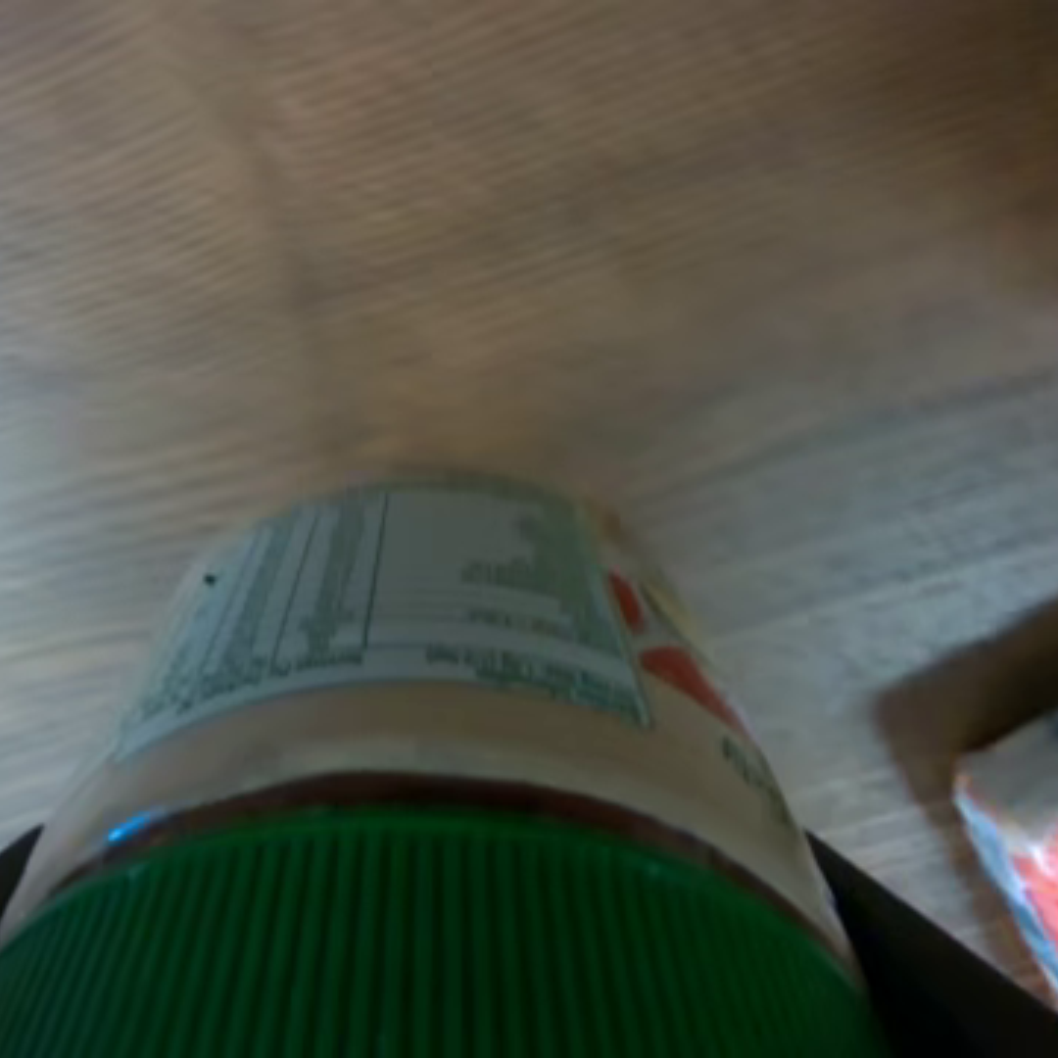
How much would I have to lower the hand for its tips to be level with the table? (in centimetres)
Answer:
7.1 centimetres
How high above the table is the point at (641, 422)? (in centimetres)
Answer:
0.0 centimetres
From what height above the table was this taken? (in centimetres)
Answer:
15.3 centimetres
